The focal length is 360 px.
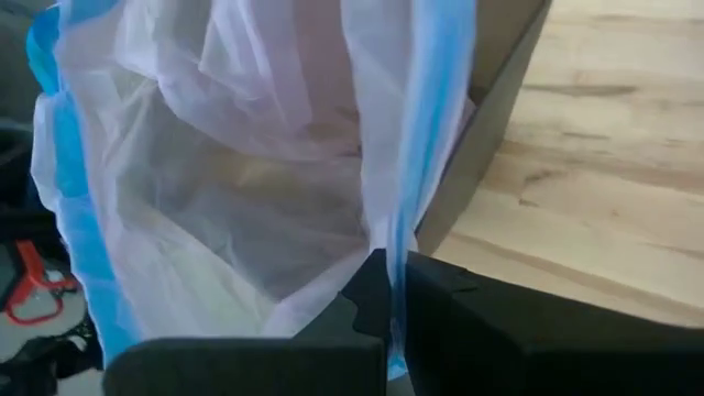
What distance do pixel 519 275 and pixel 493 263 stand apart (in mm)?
26

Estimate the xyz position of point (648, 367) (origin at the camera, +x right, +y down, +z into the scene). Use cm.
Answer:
(2.7, 1.5, 3.3)

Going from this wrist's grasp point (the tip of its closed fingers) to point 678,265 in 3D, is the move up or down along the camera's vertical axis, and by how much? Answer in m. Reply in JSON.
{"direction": "down", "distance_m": 0.035}

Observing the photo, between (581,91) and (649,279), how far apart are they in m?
0.171

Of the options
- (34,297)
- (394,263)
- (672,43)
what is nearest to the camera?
(394,263)

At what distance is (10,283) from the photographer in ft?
5.514

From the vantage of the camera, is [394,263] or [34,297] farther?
[34,297]

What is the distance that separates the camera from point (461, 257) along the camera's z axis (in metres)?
0.366

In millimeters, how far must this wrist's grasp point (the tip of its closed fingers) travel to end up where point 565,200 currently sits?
282

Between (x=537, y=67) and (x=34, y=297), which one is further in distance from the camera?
(x=34, y=297)

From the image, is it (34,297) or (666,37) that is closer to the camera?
(666,37)

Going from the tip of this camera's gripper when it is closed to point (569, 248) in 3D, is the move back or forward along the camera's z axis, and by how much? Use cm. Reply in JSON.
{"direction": "forward", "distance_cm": 21.3}

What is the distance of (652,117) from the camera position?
0.293m

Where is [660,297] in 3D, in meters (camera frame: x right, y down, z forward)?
(0.256, 0.081, 0.294)

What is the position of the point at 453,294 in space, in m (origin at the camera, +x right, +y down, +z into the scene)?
(0.018, 0.017, 0.064)

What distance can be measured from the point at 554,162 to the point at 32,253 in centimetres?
228.0

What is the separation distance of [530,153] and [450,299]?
12.45 inches

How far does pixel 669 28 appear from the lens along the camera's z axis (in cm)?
28.7

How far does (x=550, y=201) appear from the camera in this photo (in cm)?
32.8

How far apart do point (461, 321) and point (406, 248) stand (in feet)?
0.098

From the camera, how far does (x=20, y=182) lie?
189.9 cm

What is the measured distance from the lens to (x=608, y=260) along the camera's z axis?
309 mm

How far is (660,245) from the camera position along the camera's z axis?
29.3cm

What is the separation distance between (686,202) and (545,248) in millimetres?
110

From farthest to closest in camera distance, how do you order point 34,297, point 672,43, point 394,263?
point 34,297 → point 672,43 → point 394,263

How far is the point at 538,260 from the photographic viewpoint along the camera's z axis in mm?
334

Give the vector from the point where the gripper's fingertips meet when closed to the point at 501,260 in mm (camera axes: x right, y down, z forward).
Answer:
(135, 40, 240)
